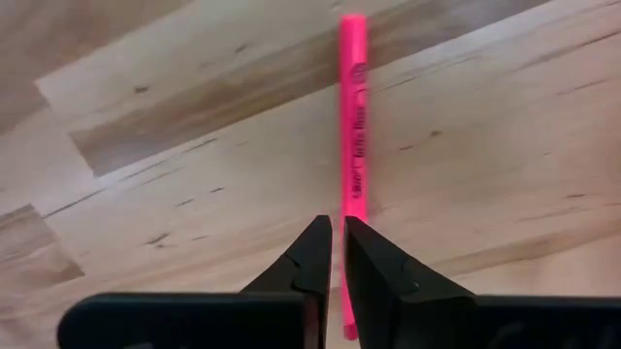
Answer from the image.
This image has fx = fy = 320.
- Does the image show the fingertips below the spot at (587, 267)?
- no
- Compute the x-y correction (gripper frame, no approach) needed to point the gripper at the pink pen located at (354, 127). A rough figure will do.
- right: 1 cm; up: 3 cm
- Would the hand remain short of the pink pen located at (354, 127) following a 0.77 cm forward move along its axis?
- yes
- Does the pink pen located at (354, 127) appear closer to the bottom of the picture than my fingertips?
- no
